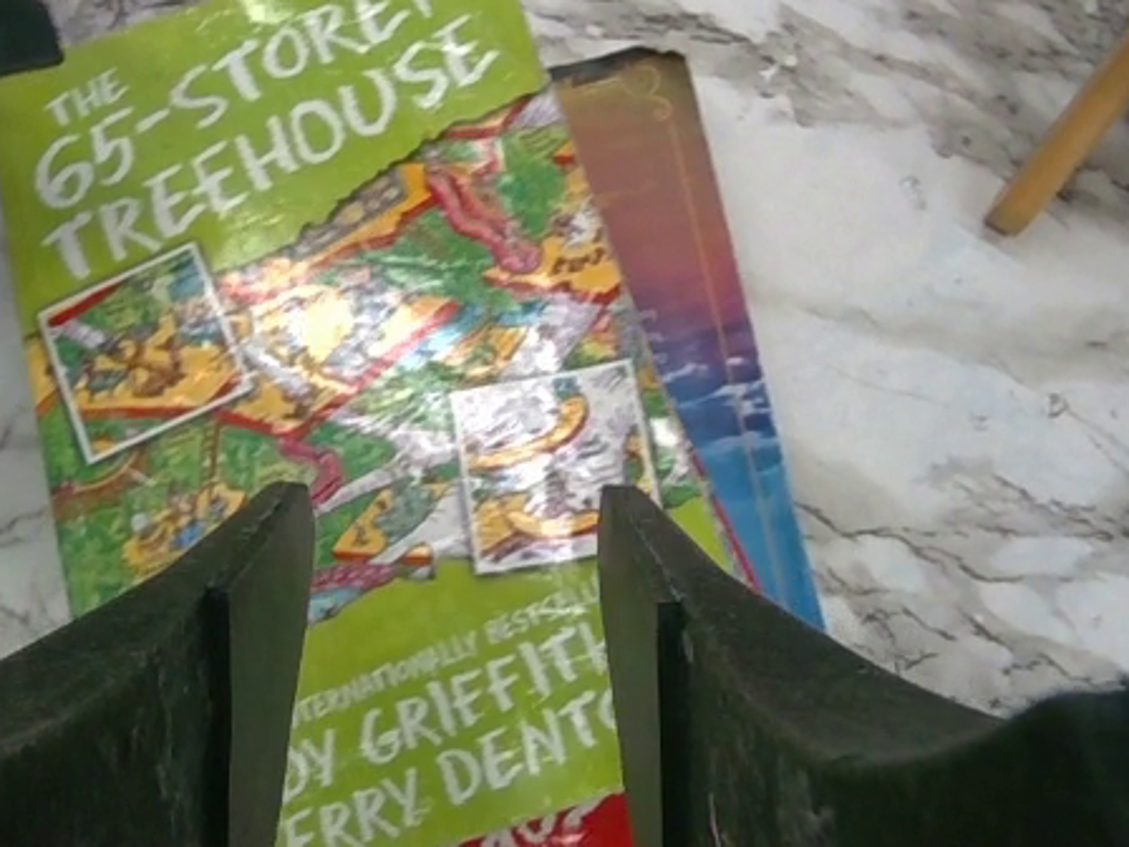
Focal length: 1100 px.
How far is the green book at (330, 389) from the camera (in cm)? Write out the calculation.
Real span ≈ 19.5 cm
Edge pixels: (191, 9), (492, 828)
Span in the image = √((492 − 191)² + (828 − 9)²) = 873 px
Distance from the camera = focal length × real span ÷ span in the image = 1100 × 19.5 ÷ 873 = 24.6 cm
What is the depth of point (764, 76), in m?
0.363
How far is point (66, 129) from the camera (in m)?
0.255
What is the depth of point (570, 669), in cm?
21.0
